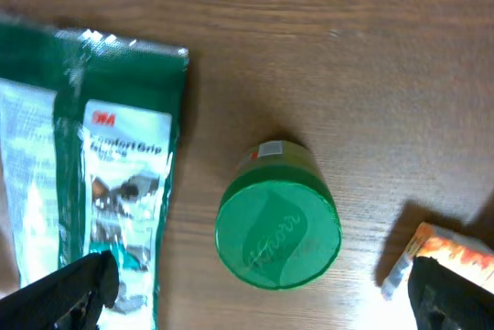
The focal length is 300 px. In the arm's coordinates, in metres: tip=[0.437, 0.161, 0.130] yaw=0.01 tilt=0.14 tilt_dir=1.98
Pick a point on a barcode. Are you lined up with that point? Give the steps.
Barcode: at (272, 148)
Where the gripper would land: (260, 204)
Offset right in the image ≈ 0.005 m
Offset up in the image ≈ 0.014 m
Image right, in the arm's axes = (cos(yaw), sin(yaw)) = (cos(0.01), sin(0.01)) = (1.000, 0.010)
Image up, in the arm's axes = (-sin(yaw), cos(yaw)) = (-0.010, 1.000)
Move = offset right × image right + offset up × image up = 0.005 × (1.000, 0.010) + 0.014 × (-0.010, 1.000) = (0.005, 0.014) m
Target = tip + move = (0.437, 0.161) + (0.005, 0.014) = (0.442, 0.175) m
Distance to move = √(0.005² + 0.014²) = 0.015 m
Lined up (within 0.02 m)? 0.015 < 0.02, so yes
